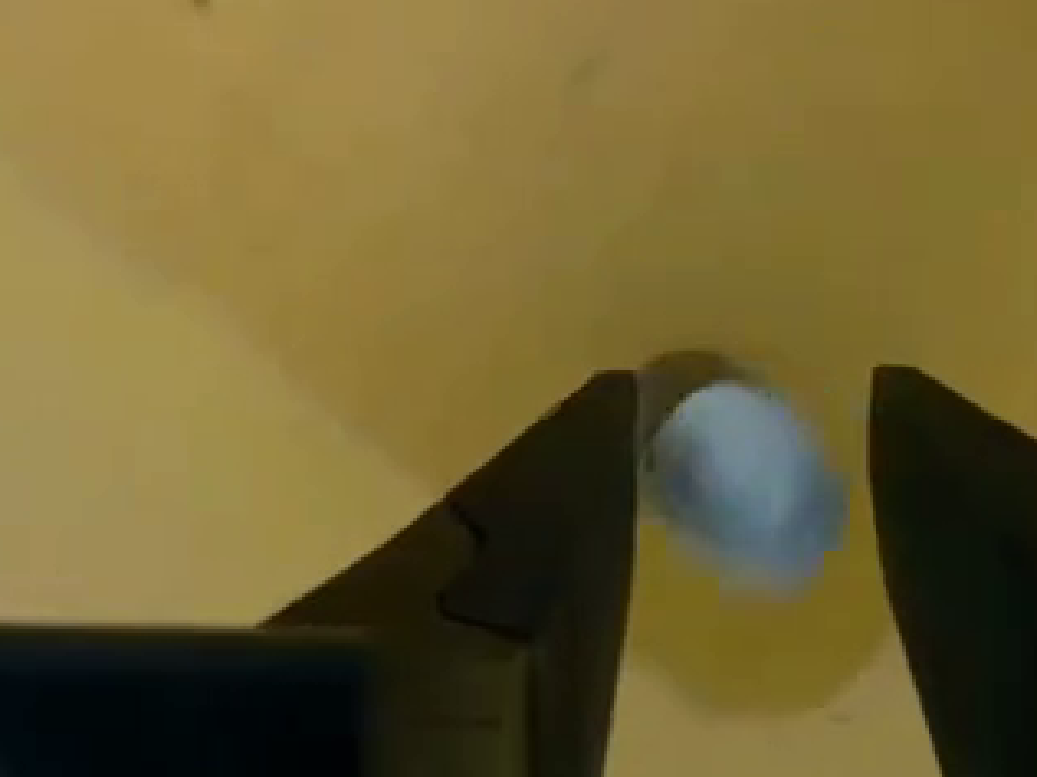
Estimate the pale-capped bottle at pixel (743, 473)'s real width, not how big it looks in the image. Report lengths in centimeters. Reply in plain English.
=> Edge to edge, the pale-capped bottle at pixel (743, 473) spans 1.9 centimeters.
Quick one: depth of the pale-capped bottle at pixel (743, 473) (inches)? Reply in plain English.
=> Along the camera's viewing axis, the pale-capped bottle at pixel (743, 473) is 4.6 inches out.
